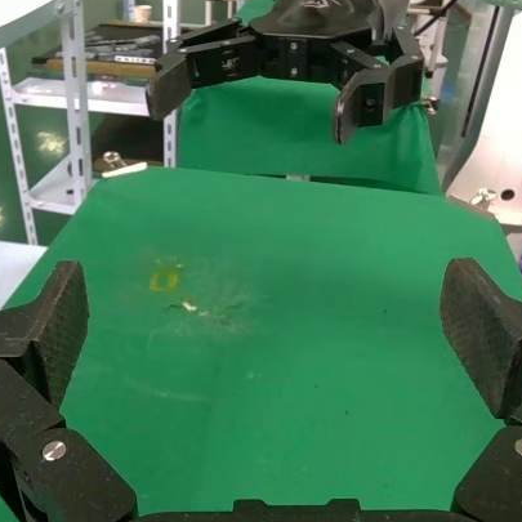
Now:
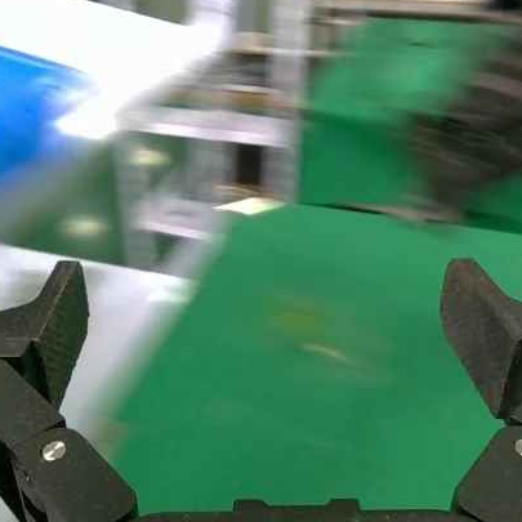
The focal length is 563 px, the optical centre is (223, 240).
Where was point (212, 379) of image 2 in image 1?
hidden
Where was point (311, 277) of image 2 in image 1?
[173, 232]
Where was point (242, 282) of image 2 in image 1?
[101, 239]
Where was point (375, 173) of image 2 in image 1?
[256, 140]
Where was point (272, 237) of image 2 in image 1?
[137, 195]
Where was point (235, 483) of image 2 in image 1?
hidden
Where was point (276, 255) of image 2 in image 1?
[139, 213]
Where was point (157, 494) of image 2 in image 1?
out of view
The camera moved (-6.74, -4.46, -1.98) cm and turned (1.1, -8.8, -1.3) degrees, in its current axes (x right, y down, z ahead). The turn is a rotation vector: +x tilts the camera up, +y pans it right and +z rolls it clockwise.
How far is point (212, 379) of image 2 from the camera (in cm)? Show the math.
Match in image 1: hidden, so can't triangulate
Depth ≈ 59.5 cm
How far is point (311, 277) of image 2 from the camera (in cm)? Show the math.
Match in image 1: (173, 232)
Lens distortion: small
Corrected for the turn = (173, 232) rotated by (-1.1, 8.8, 1.3) degrees = (260, 243)
Parallax in x = 260 − 311 = -51 px
Pixels from centre = 260 − 223 = 37 px
Depth = (focal length × move right − pixels from centre × move ahead) / parallax = (563 × (-6.74) − 37 × (-1.98)) / (-51) = (-3794.62 − (-73.26)) / (-51) = -3721.36 / (-51) = 73.0 cm
